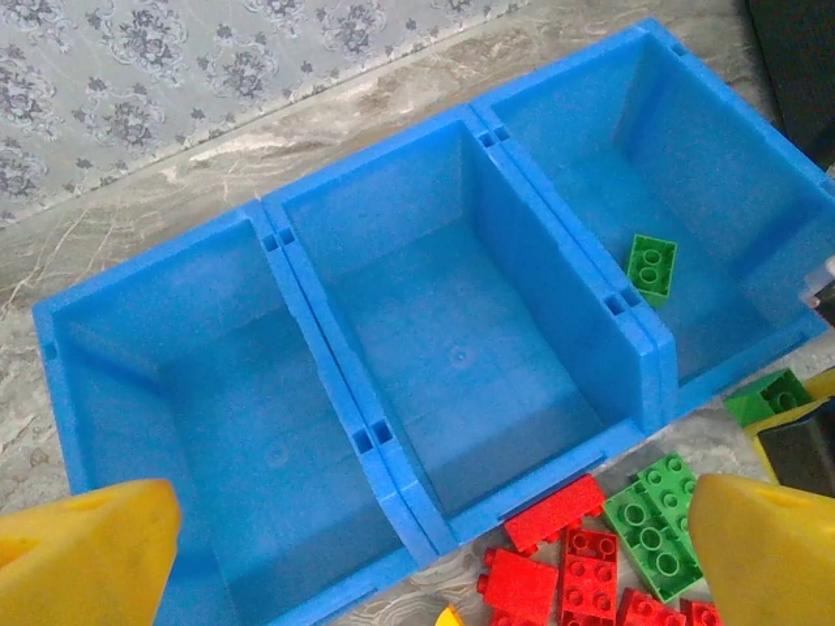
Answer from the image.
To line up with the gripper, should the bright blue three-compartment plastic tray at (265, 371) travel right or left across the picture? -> right
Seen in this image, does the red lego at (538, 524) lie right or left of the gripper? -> right
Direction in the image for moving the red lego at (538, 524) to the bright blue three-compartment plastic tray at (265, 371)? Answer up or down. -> up
